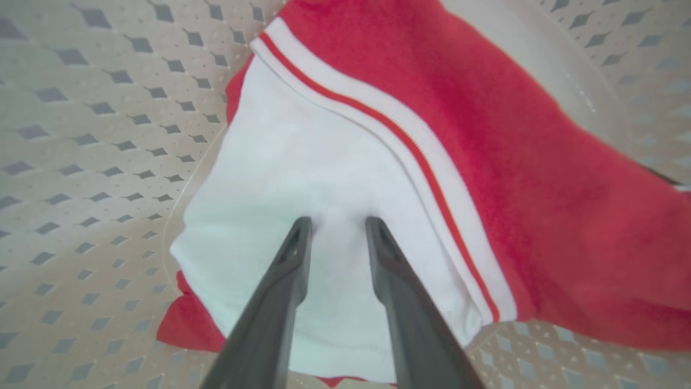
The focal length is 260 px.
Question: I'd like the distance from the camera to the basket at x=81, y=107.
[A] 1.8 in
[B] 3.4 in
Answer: [B]

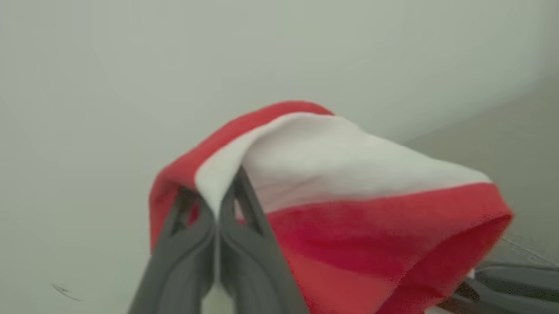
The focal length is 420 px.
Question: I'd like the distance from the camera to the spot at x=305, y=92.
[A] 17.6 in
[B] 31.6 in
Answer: [B]

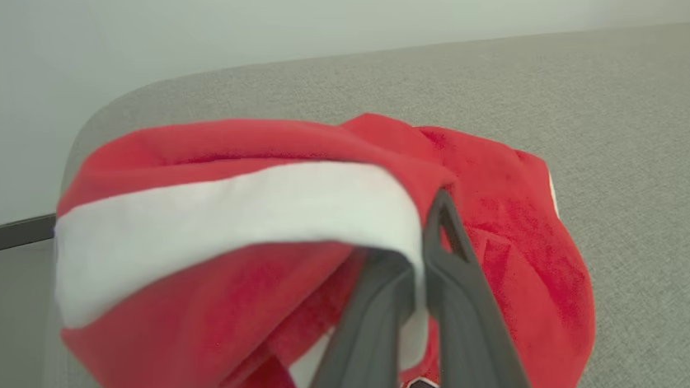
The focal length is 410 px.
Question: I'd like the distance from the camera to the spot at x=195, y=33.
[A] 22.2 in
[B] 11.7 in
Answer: [A]

